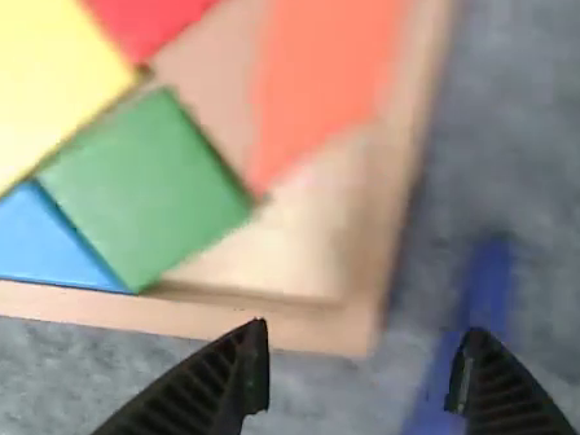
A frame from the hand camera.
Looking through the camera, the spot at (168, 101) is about 0.131 m away.
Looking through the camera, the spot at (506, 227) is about 0.147 m away.
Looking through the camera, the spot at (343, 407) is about 0.161 m away.
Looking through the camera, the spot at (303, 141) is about 0.133 m away.
